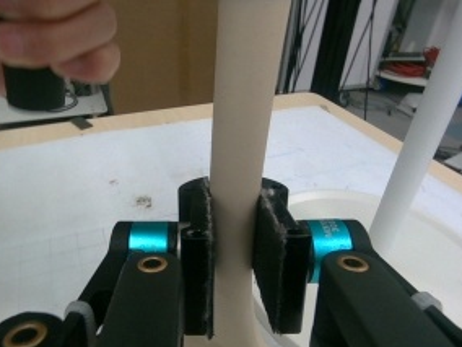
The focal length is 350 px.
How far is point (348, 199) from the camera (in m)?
0.361
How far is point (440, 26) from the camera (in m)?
2.494
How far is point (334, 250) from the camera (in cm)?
8.2
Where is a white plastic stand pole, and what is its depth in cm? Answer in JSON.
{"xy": [436, 114], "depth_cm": 20.6}
